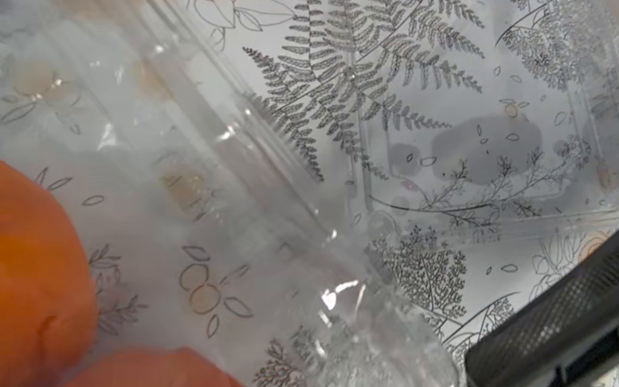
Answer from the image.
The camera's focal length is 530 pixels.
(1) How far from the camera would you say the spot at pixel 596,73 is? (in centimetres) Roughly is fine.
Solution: 28 centimetres from the camera.
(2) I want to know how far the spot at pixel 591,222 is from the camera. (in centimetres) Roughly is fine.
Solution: It's 25 centimetres away.
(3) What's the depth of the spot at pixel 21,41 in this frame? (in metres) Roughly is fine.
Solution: Roughly 0.21 metres from the viewpoint.
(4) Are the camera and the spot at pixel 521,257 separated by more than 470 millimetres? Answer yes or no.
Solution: no
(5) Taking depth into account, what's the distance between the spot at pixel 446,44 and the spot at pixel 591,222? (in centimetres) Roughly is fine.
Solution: Straight line: 11 centimetres.
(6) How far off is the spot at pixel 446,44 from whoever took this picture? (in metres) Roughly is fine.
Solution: 0.26 metres.
